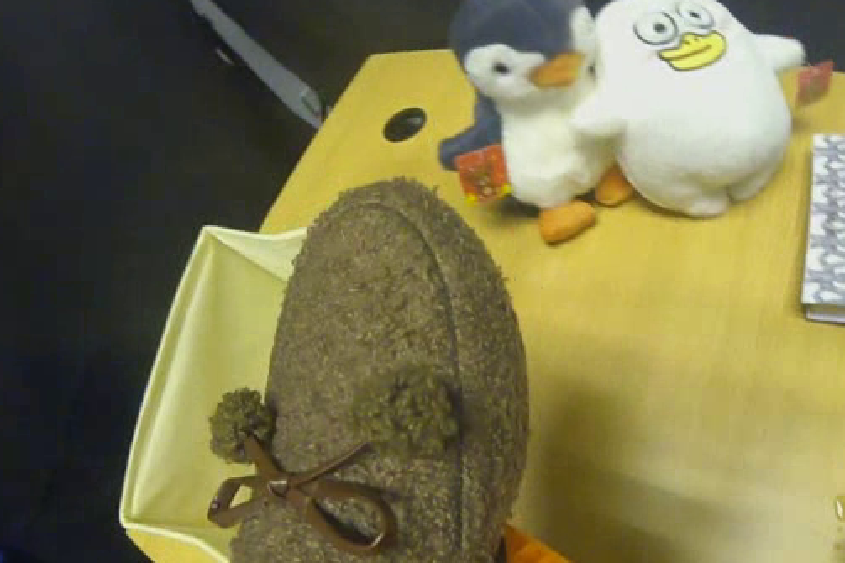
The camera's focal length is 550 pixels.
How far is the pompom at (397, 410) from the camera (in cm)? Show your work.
Physical span ≈ 2.3 cm
Edges: (351, 410), (456, 410)
Apparent span = 456 - 351 = 105 px
Distance = focal length × physical span / apparent span = 550 × 2.3 / 105 = 12.0 cm
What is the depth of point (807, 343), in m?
0.356
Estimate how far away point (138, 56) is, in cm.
69.3
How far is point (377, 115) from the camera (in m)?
0.664
